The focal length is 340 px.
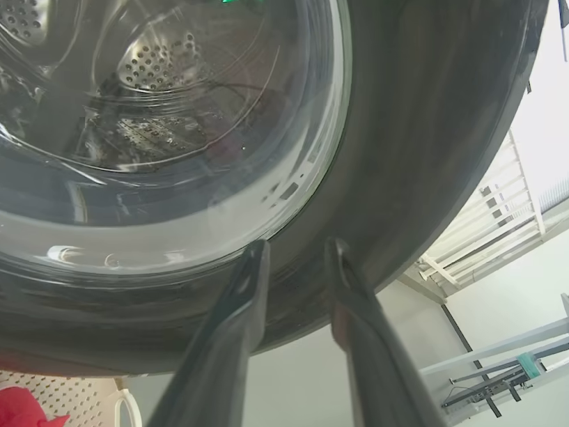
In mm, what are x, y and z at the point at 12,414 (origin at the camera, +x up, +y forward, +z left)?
(-237, 410, 318)

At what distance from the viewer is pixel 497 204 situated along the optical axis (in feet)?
6.022

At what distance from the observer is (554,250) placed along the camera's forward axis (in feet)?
6.540

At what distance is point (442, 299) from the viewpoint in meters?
2.305

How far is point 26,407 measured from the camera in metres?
0.425

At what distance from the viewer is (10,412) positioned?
16.12 inches

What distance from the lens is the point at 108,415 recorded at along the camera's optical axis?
44.4cm

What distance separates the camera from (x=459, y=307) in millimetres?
2272

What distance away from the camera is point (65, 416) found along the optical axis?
454mm

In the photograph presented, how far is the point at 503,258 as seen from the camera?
2.140 metres
